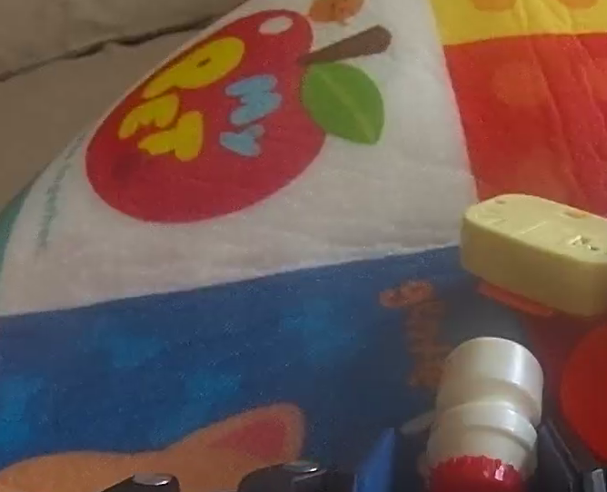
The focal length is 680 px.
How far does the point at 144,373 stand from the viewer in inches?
8.82

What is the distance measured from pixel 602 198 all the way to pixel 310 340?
0.128 meters

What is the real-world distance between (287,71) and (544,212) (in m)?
0.140

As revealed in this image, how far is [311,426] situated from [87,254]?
0.129 metres

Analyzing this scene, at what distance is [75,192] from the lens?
288mm

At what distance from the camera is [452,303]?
0.721ft

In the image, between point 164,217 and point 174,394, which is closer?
point 174,394

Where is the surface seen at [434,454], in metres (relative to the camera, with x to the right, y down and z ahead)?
(0.029, 0.048, 0.149)

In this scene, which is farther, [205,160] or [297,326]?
[205,160]

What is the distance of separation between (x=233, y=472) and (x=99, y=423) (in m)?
0.054

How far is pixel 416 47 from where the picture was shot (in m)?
0.288

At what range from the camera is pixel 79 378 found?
227 mm

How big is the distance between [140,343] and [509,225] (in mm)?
133

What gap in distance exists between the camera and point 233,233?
0.857 feet

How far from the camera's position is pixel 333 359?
8.33 inches

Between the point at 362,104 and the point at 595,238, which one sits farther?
the point at 362,104

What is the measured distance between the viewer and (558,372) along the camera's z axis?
183 mm

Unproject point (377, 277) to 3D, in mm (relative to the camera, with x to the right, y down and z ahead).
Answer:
(26, 11, 241)

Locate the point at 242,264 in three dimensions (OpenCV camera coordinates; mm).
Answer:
(-23, 7, 255)

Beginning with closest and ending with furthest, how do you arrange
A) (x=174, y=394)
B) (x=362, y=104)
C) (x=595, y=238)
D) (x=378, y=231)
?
(x=595, y=238), (x=174, y=394), (x=378, y=231), (x=362, y=104)

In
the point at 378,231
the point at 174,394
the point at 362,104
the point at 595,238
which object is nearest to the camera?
the point at 595,238

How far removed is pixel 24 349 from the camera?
9.64 inches

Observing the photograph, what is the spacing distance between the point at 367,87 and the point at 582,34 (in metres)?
0.103
